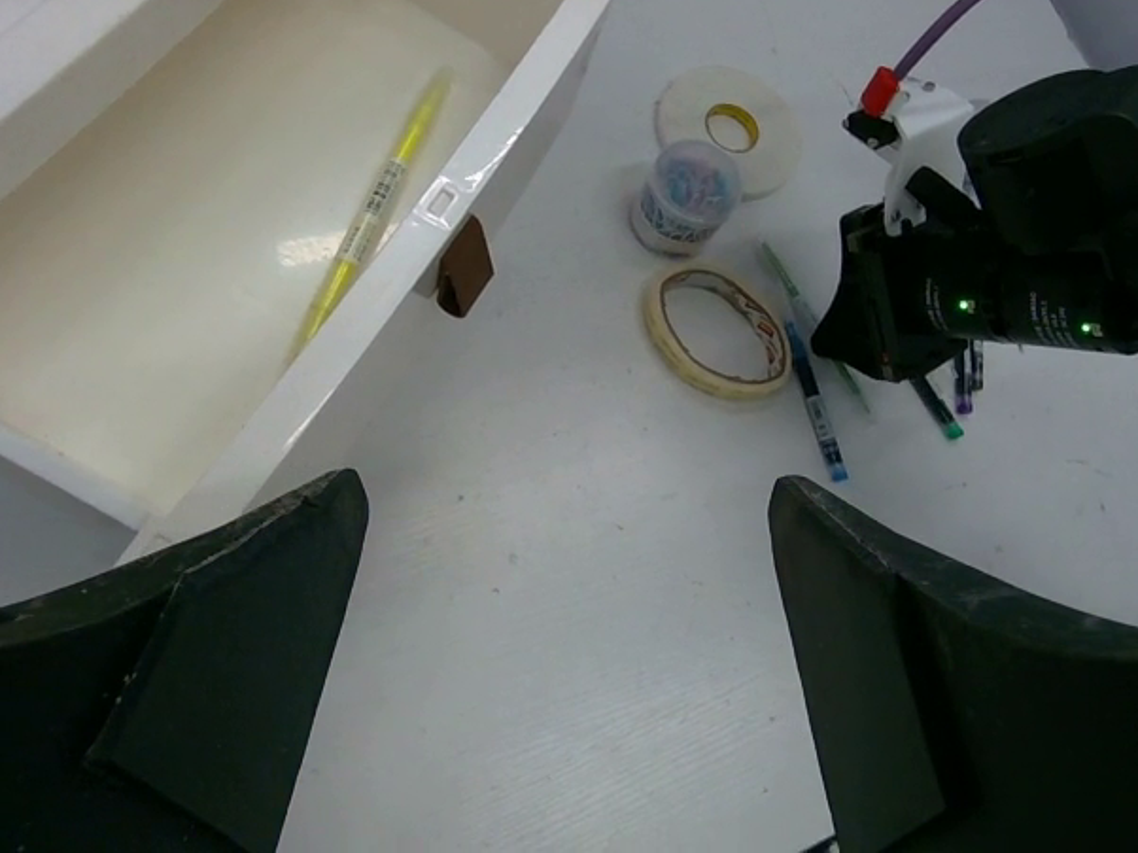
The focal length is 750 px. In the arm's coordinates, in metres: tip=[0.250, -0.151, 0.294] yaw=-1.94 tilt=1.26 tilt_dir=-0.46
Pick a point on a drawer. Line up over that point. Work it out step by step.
Drawer: pixel (199, 129)
Spot straight below the gripper: (446, 613)
Error right in the image ~ -0.117 m
Error up in the image ~ 0.154 m
Image right, in the arm's axes = (cos(yaw), sin(yaw)) = (cos(-1.94), sin(-1.94)) = (-0.361, -0.933)
Image up, in the arm's axes = (-sin(yaw), cos(yaw)) = (0.933, -0.361)
Move = error right * image right + error up * image up = -0.117 * (-0.361, -0.933) + 0.154 * (0.933, -0.361) = (0.186, 0.054) m
Goal = tip + move = (0.250, -0.151) + (0.186, 0.054) = (0.436, -0.097) m
Length of the move = sqrt(0.186**2 + 0.054**2) = 0.194 m
Lined up to begin with (within 0.02 m)? 0.194 >= 0.02, so no
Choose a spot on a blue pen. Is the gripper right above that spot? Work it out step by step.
Blue pen: pixel (828, 447)
Spot straight below the gripper: (446, 613)
Error right in the image ~ 0.238 m
Error up in the image ~ 0.109 m
Image right, in the arm's axes = (cos(yaw), sin(yaw)) = (cos(-1.94), sin(-1.94)) = (-0.361, -0.933)
Image up, in the arm's axes = (-sin(yaw), cos(yaw)) = (0.933, -0.361)
Move = error right * image right + error up * image up = 0.238 * (-0.361, -0.933) + 0.109 * (0.933, -0.361) = (0.016, -0.261) m
Goal = tip + move = (0.250, -0.151) + (0.016, -0.261) = (0.266, -0.412) m
Length of the move = sqrt(0.016**2 + (-0.261)**2) = 0.261 m
Lined up (within 0.02 m)? 0.261 >= 0.02, so no
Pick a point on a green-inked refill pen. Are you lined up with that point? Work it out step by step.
Green-inked refill pen: pixel (804, 314)
Spot straight below the gripper: (446, 613)
Error right in the image ~ 0.230 m
Error up in the image ~ 0.205 m
Image right, in the arm's axes = (cos(yaw), sin(yaw)) = (cos(-1.94), sin(-1.94)) = (-0.361, -0.933)
Image up, in the arm's axes = (-sin(yaw), cos(yaw)) = (0.933, -0.361)
Move = error right * image right + error up * image up = 0.230 * (-0.361, -0.933) + 0.205 * (0.933, -0.361) = (0.108, -0.289) m
Goal = tip + move = (0.250, -0.151) + (0.108, -0.289) = (0.358, -0.440) m
Length of the move = sqrt(0.108**2 + (-0.289)**2) = 0.309 m
Lined up (within 0.02 m)? 0.309 >= 0.02, so no
